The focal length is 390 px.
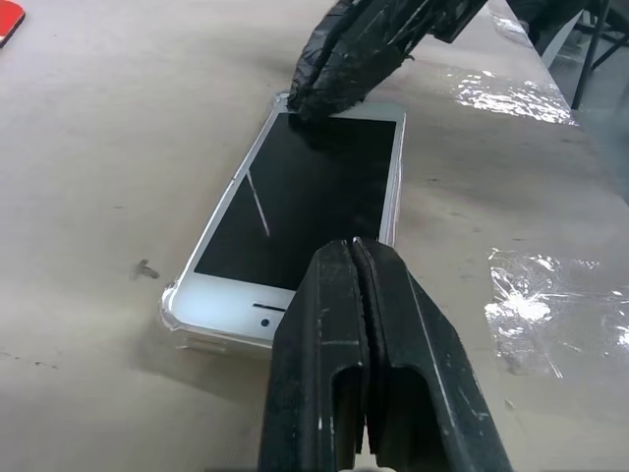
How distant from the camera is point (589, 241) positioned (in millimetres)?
142

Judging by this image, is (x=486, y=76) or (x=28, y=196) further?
(x=486, y=76)

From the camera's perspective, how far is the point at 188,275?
109mm

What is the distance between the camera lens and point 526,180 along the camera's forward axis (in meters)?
0.163

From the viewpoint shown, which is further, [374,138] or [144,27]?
[144,27]

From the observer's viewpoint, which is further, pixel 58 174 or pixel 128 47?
pixel 128 47

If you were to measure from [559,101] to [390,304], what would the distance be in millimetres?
210

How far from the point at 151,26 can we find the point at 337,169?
0.147m

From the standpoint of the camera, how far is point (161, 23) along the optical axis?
21.2 centimetres

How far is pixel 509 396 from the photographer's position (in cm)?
10.1

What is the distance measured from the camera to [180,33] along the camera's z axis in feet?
0.677

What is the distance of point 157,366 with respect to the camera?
0.315 ft

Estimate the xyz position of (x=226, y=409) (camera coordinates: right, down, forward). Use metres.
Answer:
(-0.021, 0.041, 0.091)

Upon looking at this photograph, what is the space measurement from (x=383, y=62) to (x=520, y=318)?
10.3 centimetres

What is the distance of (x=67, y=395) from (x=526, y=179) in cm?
17.5

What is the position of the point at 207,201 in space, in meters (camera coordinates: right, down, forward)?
(-0.037, -0.012, 0.133)

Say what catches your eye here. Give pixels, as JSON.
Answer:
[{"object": "clear plastic phone case", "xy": [169, 304]}, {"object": "white smartphone", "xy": [300, 202]}]

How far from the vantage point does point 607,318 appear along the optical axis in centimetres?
12.1
